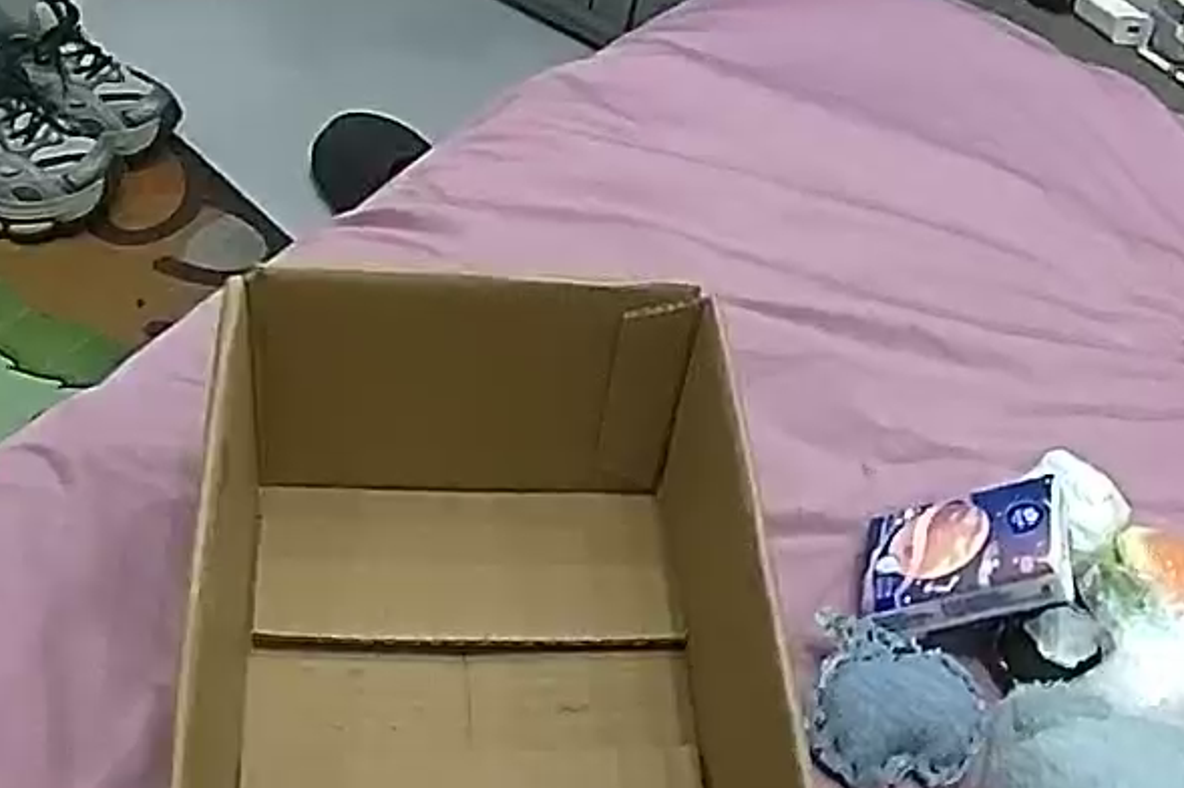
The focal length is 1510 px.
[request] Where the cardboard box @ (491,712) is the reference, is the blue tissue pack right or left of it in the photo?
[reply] Right
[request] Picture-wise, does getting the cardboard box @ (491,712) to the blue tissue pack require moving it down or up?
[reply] Up
